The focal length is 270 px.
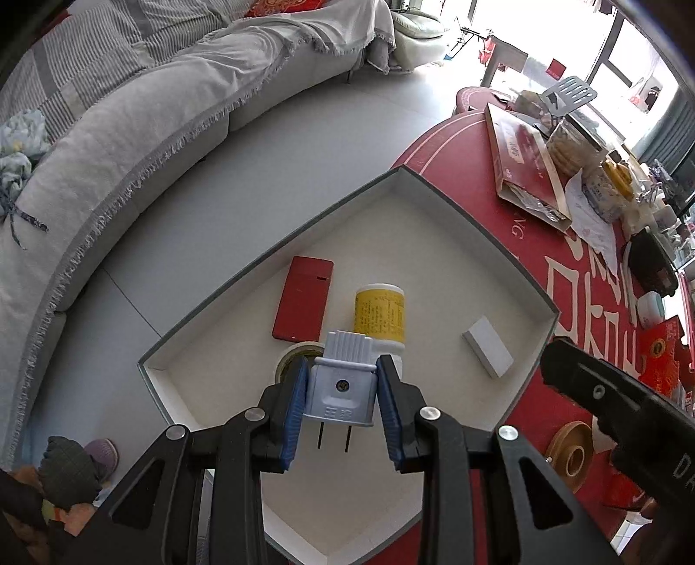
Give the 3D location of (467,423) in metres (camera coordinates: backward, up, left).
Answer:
(-0.178, -0.099, -0.100)

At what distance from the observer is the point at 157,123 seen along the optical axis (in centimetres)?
43.7

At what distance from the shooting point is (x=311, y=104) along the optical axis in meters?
1.07

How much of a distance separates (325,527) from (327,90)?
1.65m

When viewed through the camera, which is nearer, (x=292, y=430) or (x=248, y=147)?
(x=292, y=430)

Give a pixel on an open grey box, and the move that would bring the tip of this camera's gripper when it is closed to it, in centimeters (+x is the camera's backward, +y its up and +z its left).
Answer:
(469,222), offset (-8.7, 10.3, -11.8)

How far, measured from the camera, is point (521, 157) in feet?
0.96

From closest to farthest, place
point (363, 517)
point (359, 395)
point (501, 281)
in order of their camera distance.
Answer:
point (359, 395) < point (363, 517) < point (501, 281)

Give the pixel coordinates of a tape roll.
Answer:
(296, 354)

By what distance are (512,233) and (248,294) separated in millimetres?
288

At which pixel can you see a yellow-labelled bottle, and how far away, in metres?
(380, 315), 0.169 metres

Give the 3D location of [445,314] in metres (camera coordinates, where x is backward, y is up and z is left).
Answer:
(-0.212, -0.014, -0.088)

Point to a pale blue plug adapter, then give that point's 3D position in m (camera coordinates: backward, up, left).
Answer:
[341,391], at (-0.108, -0.040, 0.000)

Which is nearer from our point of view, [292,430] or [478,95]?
[292,430]

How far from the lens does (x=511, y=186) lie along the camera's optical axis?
26.1 cm

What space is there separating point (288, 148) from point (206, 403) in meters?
1.00

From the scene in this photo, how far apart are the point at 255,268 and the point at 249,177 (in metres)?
0.82

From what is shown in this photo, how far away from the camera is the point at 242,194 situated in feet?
2.68

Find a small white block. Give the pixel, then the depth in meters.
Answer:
[488,352], 0.190 meters

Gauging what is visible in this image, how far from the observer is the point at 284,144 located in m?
0.93

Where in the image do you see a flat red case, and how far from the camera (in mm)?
(304, 300), 200 mm

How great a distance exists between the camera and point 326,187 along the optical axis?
85.4 centimetres

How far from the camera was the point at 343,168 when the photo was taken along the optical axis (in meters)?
0.90
